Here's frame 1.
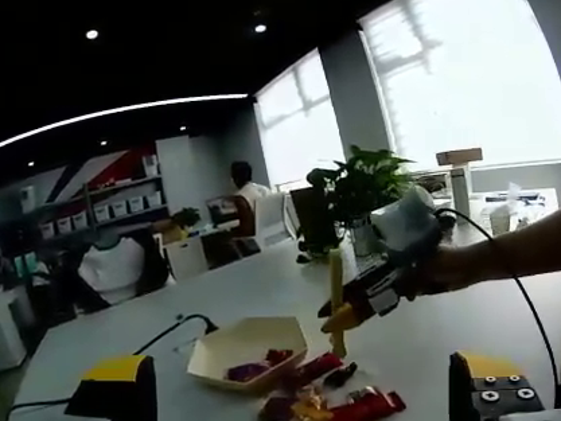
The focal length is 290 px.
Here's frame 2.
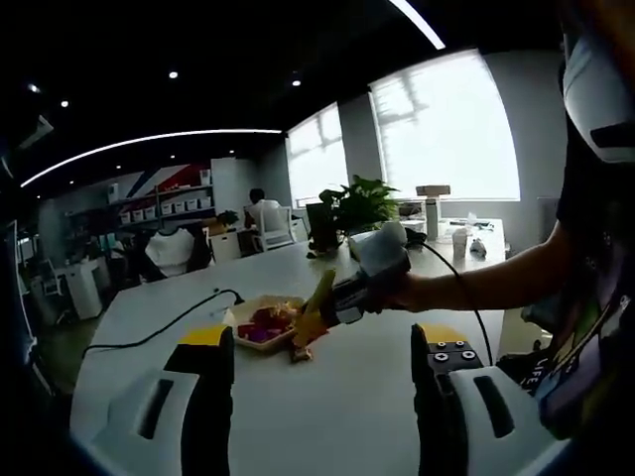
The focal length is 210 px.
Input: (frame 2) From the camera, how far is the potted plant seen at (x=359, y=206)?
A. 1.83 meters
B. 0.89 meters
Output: B. 0.89 meters
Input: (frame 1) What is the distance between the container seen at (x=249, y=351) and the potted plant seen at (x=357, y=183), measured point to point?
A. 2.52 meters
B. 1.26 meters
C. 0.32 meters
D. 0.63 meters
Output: D. 0.63 meters
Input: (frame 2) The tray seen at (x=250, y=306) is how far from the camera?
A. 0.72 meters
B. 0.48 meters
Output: B. 0.48 meters
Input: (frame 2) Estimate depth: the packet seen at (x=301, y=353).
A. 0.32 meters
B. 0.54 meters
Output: A. 0.32 meters
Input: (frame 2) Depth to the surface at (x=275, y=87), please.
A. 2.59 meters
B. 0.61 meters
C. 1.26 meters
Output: A. 2.59 meters
